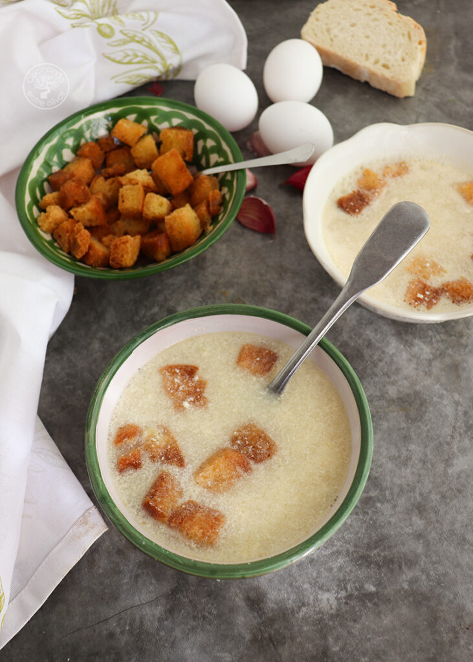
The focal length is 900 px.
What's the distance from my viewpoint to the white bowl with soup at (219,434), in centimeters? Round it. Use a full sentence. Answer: The distance between the lens and the white bowl with soup at (219,434) is 51 centimeters.
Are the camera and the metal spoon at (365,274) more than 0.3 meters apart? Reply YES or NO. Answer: YES.
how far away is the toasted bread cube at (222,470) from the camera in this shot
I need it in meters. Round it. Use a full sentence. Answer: From where the picture was taken, the toasted bread cube at (222,470) is about 0.49 meters away.
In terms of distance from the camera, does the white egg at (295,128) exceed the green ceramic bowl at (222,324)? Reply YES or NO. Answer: YES.
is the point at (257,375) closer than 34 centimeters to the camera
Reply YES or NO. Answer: NO.
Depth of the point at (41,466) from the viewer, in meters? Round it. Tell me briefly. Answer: The point at (41,466) sits 0.55 meters from the camera.
